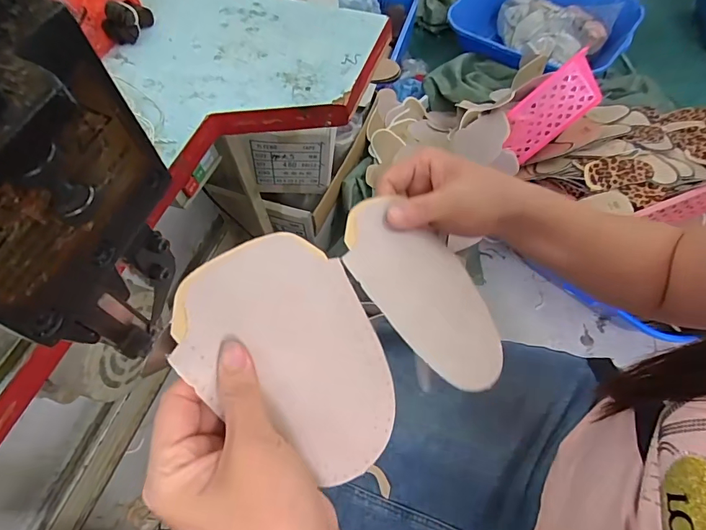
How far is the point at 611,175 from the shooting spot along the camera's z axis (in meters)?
0.923

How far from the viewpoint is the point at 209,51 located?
0.547 meters

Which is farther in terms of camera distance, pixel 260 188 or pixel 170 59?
pixel 260 188

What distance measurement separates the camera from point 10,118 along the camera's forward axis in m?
0.086

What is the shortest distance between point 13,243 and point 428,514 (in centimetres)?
44.1

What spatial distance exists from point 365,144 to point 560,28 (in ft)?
2.621

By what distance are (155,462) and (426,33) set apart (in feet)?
6.095

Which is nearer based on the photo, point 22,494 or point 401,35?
point 22,494

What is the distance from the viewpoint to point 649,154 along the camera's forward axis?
95.1 cm

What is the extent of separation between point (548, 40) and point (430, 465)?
140.8 centimetres

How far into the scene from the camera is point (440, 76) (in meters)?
1.325

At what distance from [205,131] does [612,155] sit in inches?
35.34

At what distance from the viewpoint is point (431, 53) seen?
65.39 inches

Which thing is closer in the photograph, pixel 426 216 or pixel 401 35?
pixel 426 216

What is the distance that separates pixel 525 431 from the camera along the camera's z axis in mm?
429

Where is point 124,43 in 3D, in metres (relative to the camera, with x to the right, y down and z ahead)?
(-0.303, -0.294, 0.556)

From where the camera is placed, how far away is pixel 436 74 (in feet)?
4.420

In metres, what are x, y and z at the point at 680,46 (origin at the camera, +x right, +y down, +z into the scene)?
(1.210, -0.805, 1.549)

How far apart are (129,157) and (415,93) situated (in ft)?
4.909

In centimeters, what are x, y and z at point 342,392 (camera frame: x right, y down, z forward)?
(-0.6, 7.3, 24.0)

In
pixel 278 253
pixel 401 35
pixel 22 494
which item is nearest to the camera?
pixel 278 253

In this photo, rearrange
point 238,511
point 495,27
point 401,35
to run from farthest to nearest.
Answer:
point 495,27 → point 401,35 → point 238,511

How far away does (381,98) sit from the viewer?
4.004ft
